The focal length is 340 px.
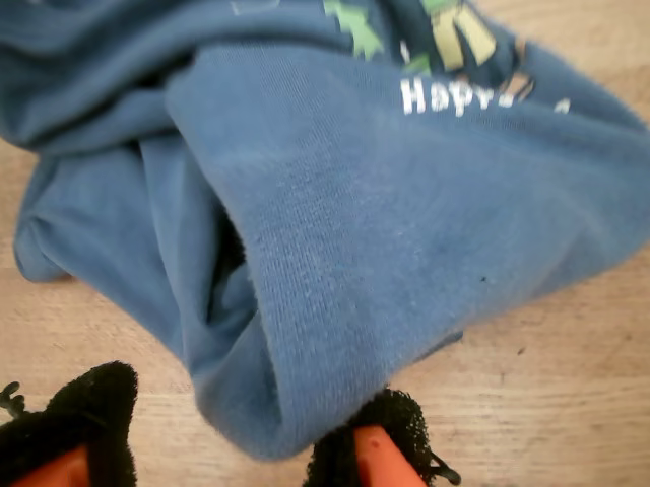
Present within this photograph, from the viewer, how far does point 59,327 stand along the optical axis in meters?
0.181

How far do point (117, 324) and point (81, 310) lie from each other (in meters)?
0.022

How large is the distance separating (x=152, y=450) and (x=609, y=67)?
27.8 cm

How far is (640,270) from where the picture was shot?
0.141 metres

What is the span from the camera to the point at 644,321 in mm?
138

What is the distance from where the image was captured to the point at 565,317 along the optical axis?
0.144 m

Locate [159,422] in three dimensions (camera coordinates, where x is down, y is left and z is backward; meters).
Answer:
(0.087, 0.066, -0.166)

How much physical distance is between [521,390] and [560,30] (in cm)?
16.5

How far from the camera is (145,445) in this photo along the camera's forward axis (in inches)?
6.50

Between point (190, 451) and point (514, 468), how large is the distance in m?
0.140

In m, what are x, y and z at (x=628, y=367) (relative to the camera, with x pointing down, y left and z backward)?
(0.051, -0.135, -0.137)

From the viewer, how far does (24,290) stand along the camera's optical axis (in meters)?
0.188

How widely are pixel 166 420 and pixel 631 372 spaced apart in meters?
0.204

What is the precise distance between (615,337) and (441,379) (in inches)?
2.85

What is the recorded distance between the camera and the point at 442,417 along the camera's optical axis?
0.476 ft

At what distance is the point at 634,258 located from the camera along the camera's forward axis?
142 millimetres

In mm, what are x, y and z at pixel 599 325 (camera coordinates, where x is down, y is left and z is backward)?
(34, -125, -141)

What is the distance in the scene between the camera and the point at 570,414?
13.7 centimetres
